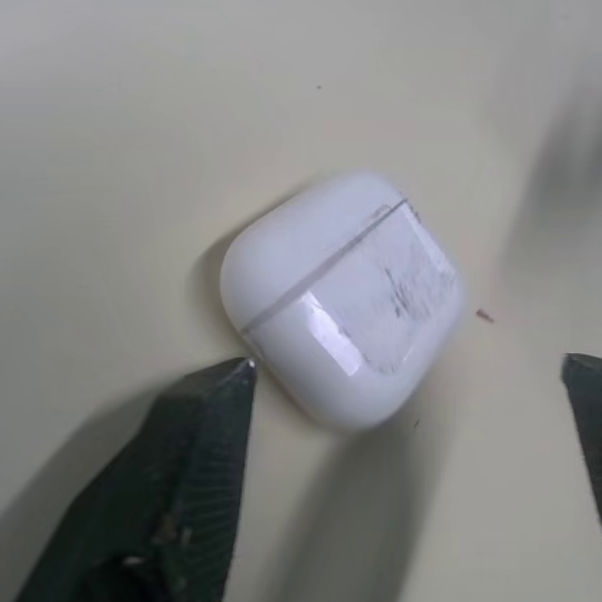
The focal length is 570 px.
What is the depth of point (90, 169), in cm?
10.6
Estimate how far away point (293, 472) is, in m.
0.11
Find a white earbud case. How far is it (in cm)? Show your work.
Position in the image: (342, 296)
Opposite edges: (276, 207), (416, 386)
Size in the image = √((416 − 276)² + (386 − 207)²) = 227 px
Actual size ≈ 4.5 cm
Distance from the camera = focal length × actual size / size in the image = 570 × 4.5 / 227 = 11.3 cm
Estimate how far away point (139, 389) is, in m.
0.10
